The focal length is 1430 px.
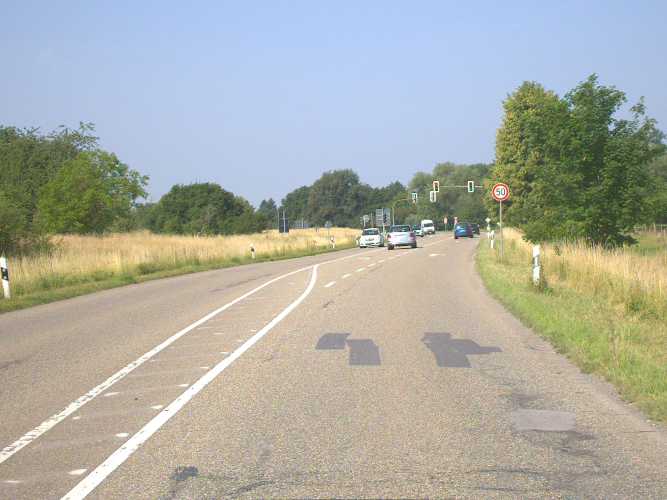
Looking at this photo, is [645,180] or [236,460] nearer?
[236,460]

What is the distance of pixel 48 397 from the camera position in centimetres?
1268

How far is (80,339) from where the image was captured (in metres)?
19.4

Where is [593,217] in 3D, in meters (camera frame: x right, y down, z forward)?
(8.74, -1.10, 47.87)

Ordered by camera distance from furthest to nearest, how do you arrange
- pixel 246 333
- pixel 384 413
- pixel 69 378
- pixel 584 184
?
1. pixel 584 184
2. pixel 246 333
3. pixel 69 378
4. pixel 384 413

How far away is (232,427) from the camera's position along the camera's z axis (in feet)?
35.5

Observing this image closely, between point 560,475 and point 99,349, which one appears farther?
point 99,349

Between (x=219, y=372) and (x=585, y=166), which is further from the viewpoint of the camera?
(x=585, y=166)

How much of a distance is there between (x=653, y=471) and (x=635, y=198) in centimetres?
3965

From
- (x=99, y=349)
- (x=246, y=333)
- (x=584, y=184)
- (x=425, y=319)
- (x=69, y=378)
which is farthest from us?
(x=584, y=184)

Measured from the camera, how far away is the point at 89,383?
1380 cm

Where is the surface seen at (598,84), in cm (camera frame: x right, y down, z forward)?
(889, -553, 4784)

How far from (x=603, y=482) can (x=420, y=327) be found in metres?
12.5

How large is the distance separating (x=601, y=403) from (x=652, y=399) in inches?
22.1

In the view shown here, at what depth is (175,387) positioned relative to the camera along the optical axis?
43.9 ft

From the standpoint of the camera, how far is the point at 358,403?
12242 mm

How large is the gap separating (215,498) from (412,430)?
9.66 ft

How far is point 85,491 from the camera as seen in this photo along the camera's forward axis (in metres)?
8.21

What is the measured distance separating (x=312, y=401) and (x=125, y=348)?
5.83 m

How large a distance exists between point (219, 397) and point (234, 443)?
2.66m

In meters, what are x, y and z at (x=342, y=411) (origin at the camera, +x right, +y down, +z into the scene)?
(0.07, 1.32, 11.80)

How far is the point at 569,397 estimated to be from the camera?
509 inches

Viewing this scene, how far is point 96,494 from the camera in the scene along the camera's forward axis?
8.15 m
